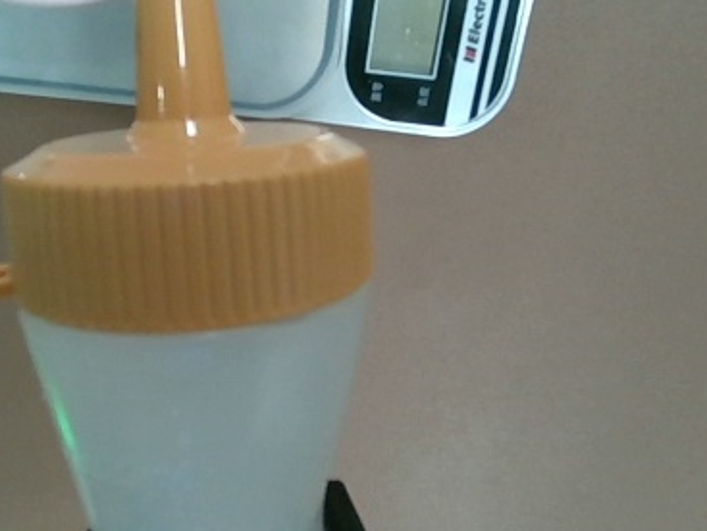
For point x=270, y=455 and point x=126, y=108, which is farther from the camera? Answer in a sentence.
It's point x=126, y=108.
